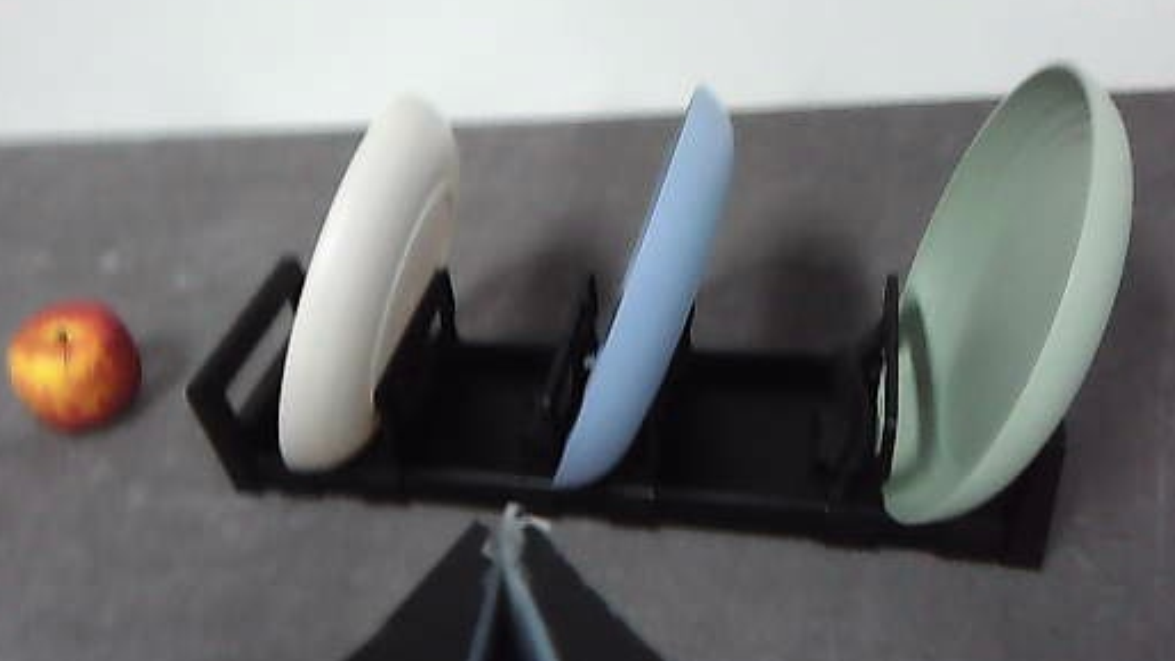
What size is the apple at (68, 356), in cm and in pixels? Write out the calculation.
True size ≈ 7.7 cm
Opposite edges: (38, 311), (110, 420)
Size in pixels = sqrt((110 - 38)^2 + (420 - 311)^2) = 131 px
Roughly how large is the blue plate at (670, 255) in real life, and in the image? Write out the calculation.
True size ≈ 16.7 cm
Opposite edges: (592, 480), (721, 109)
Size in pixels = sqrt((721 - 592)^2 + (480 - 109)^2) = 393 px
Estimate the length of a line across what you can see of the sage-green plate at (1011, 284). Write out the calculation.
True size ≈ 17.7 cm
Opposite edges: (921, 522), (1089, 84)
Size in pixels = sqrt((1089 - 921)^2 + (522 - 84)^2) = 469 px
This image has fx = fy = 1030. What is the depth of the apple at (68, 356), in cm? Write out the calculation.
Depth = focal length * true size / size in pixels = 1030 * 7.7 / 131 = 60.5 cm
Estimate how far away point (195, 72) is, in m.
0.872
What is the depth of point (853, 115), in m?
0.744
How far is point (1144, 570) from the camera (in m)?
0.436
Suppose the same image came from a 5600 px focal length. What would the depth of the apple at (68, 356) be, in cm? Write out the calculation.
Depth = focal length * true size / size in pixels = 5600 * 7.7 / 131 = 329.2 cm
